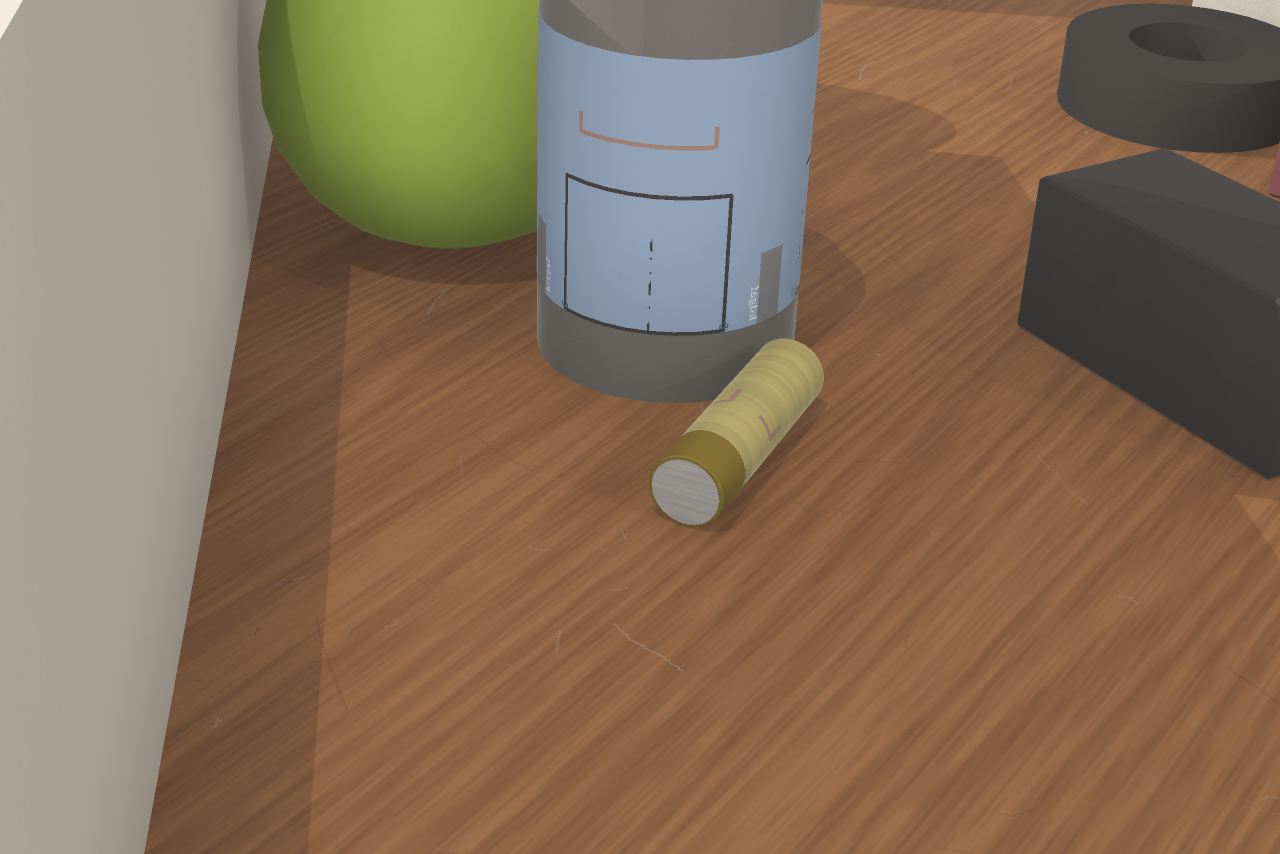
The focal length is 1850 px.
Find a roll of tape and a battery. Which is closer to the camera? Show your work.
Roll of tape: at (1173, 89), depth ~ 48.1 cm
Battery: at (736, 433), depth ~ 33.0 cm
Depths: 33.0 < 48.1
Answer: battery
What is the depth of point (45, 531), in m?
0.197
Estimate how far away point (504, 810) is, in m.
0.264
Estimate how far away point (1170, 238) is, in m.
0.355
